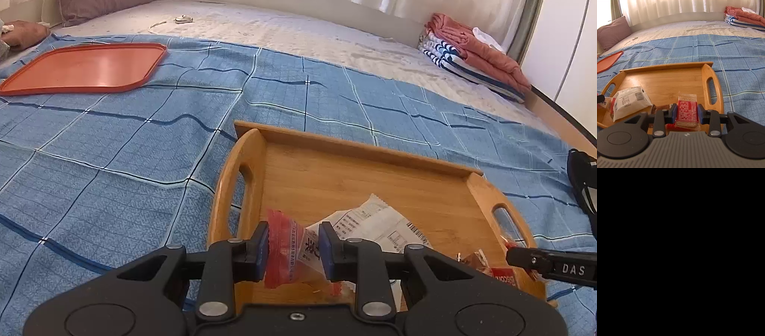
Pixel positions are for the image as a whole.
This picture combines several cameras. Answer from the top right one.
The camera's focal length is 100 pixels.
The white packet at (629, 101) vs the red-labelled cracker pack at (687, 112), which is nearer the lens?
(A) the white packet (B) the red-labelled cracker pack
-> (B)
I'm trying to figure out how much farther back pixel (657, 13) is than pixel (733, 84). Any idea?
(A) 1.457 m (B) 2.330 m (C) 0.912 m (D) 0.570 m
-> (C)
Report the depth value at the wooden tray at (714, 74).
(A) 0.453 m (B) 0.238 m
-> (B)
Tell me the depth offset from pixel (652, 101) to pixel (707, 1).
(A) 1.894 m (B) 0.944 m (C) 1.337 m (D) 0.667 m
-> (D)
